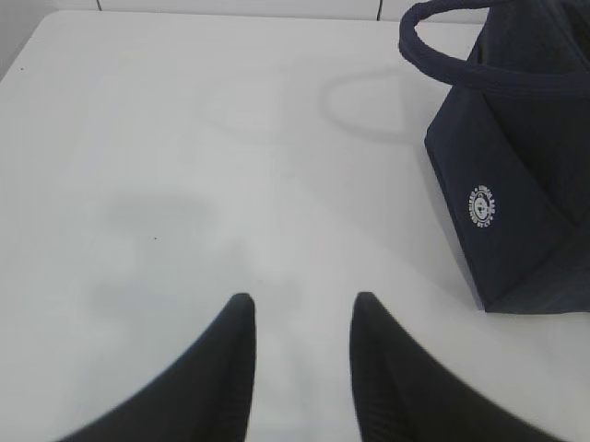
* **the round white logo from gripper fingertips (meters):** 0.195
